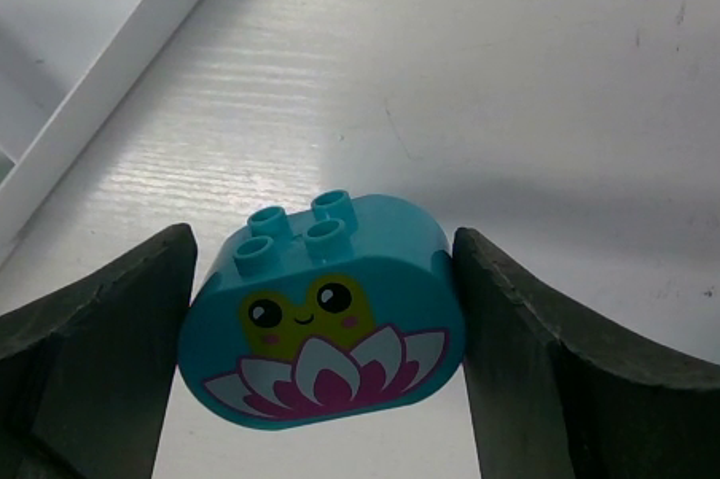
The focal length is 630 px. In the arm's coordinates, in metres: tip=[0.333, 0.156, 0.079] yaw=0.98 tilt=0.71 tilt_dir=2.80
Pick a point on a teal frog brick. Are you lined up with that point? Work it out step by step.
Teal frog brick: pixel (317, 334)
Spot straight below the gripper: (321, 241)
Gap right in the picture ≈ 0.006 m
Gap up in the picture ≈ -0.012 m
Picture right, in the arm's axes = (cos(yaw), sin(yaw)) = (cos(0.98), sin(0.98)) = (0.557, 0.830)
Picture up, in the arm's axes = (-sin(yaw), cos(yaw)) = (-0.830, 0.557)
Move = gap right × picture right + gap up × picture up = 0.006 × (0.557, 0.830) + (-0.012) × (-0.830, 0.557) = (0.013, -0.002) m
New position = tip + move = (0.333, 0.156) + (0.013, -0.002) = (0.346, 0.154) m
Distance to move = √(0.013² + (-0.002)²) = 0.013 m
Lined up (within 0.02 m)? 0.013 < 0.02, so yes
